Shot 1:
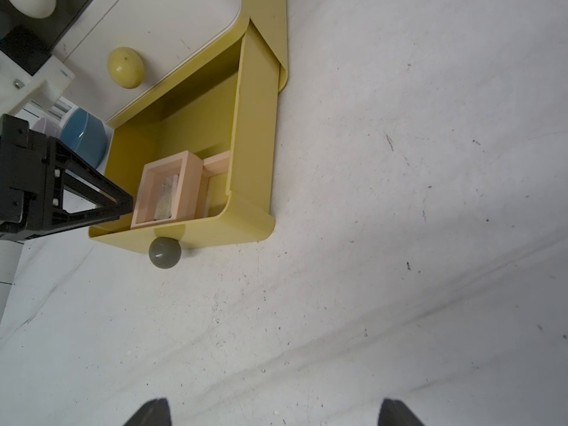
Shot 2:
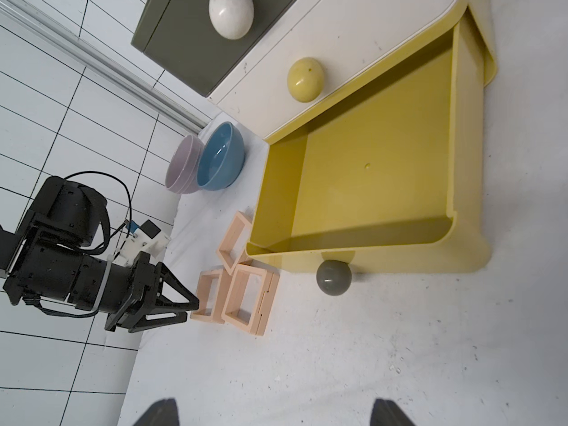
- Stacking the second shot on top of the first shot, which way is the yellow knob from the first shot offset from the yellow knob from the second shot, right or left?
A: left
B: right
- A: left
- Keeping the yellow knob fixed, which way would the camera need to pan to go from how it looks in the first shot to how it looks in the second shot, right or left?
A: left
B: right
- A: left
